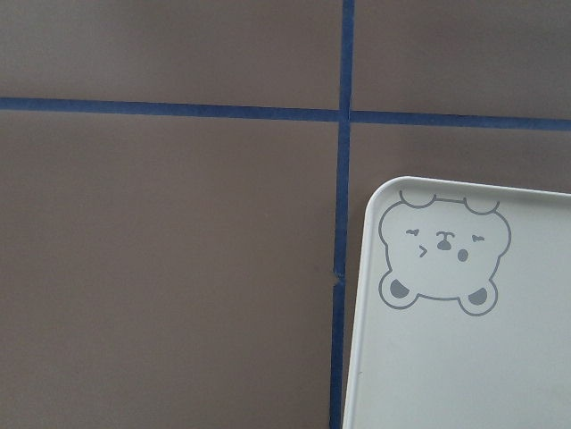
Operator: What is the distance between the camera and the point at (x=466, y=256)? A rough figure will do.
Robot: 14 inches.
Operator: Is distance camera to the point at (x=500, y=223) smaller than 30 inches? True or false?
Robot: True.
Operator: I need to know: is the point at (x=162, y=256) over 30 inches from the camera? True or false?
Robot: False.
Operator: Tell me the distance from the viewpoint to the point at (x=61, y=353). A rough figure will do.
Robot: 13 inches.
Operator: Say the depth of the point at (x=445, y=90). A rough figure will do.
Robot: 14 inches.
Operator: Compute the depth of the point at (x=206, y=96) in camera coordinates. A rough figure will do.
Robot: 13 inches.
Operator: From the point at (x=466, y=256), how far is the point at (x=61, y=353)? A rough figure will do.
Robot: 14 inches.
